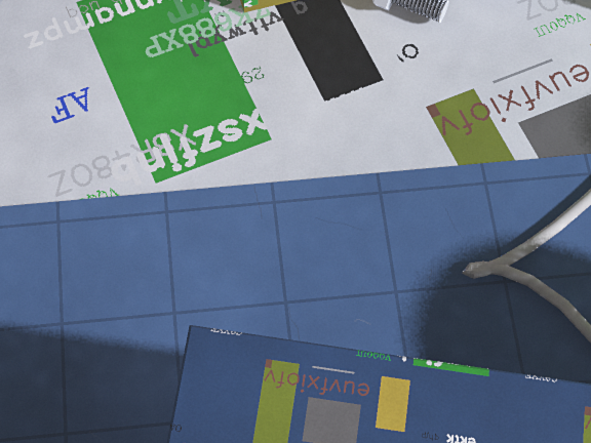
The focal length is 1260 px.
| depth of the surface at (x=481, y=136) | 20 inches |
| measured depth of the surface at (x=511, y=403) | 14 inches |
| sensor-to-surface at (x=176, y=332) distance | 18 inches |
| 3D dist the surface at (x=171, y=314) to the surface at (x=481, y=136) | 6 inches |
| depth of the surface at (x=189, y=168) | 19 inches |
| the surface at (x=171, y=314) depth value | 18 inches |
